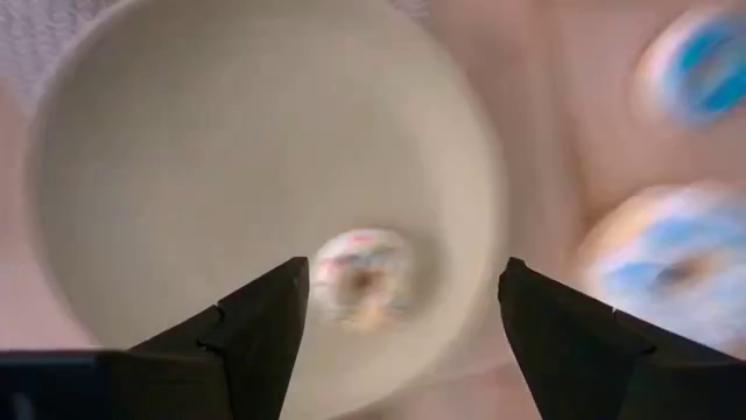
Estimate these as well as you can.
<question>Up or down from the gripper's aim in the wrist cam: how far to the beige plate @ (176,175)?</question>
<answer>up: 1.2 cm</answer>
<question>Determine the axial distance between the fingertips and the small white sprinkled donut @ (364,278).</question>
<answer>roughly 5.8 cm</answer>
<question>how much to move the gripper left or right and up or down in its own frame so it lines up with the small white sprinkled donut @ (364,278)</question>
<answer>left: 1.6 cm, down: 3.3 cm</answer>
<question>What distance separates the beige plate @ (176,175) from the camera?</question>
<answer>roughly 17.7 cm</answer>
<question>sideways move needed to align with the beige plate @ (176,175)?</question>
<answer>left: 10.5 cm</answer>
